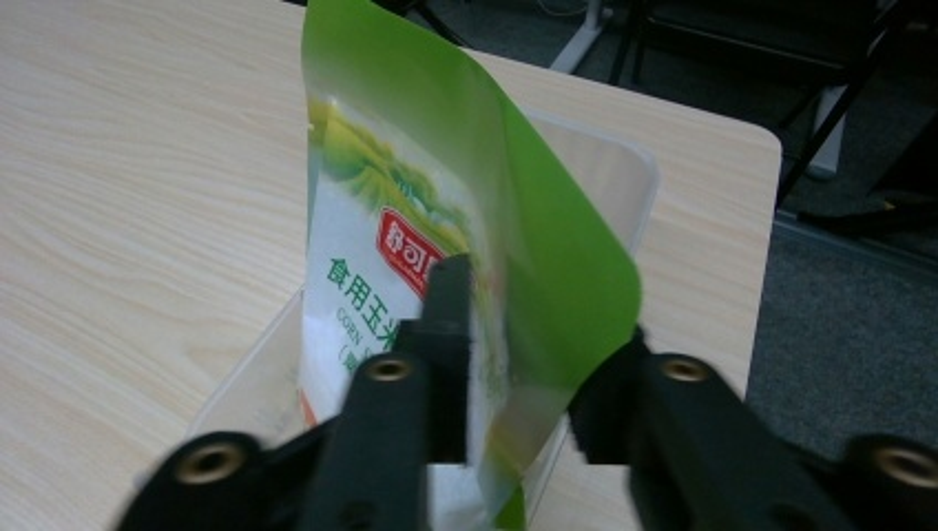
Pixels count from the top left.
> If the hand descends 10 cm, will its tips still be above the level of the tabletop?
Yes
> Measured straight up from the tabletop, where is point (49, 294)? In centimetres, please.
0.0
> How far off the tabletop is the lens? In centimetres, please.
26.2
